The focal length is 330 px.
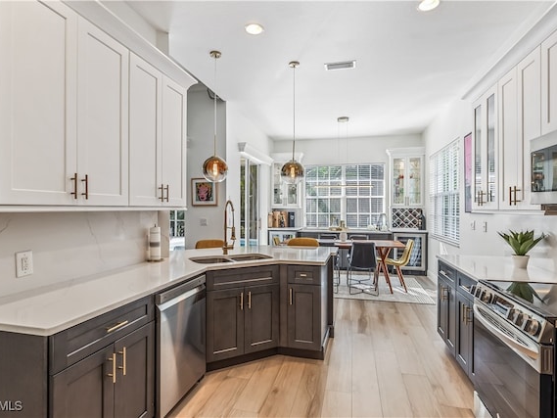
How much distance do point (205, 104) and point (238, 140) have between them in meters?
0.80

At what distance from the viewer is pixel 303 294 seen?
113 inches

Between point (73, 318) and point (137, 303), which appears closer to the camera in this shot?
point (73, 318)

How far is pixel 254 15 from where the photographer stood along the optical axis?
265cm

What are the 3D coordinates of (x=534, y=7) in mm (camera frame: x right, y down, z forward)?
(1957, -1541, 2598)

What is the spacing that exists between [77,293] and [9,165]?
0.73 meters

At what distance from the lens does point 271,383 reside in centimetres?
254

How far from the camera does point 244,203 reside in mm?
5956

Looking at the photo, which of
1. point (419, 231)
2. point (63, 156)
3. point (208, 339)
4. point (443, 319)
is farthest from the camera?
point (419, 231)

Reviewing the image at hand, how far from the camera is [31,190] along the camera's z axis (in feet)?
4.77

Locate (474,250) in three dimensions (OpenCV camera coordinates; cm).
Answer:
(236, 50, 408)

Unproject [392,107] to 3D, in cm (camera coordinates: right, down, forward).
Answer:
(176, -158, 522)

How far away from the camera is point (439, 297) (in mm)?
3218

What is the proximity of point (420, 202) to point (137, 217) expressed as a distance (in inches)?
227

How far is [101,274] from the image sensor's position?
2.20 m

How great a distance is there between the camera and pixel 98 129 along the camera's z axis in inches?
73.9

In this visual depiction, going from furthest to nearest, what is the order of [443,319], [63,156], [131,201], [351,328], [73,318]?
[351,328] > [443,319] > [131,201] > [63,156] > [73,318]

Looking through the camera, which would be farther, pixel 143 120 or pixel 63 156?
pixel 143 120

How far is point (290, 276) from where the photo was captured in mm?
2907

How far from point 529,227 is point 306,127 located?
4.28m

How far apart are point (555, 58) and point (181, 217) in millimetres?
4782

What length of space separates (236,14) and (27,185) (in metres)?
2.03

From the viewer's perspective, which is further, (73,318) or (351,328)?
(351,328)
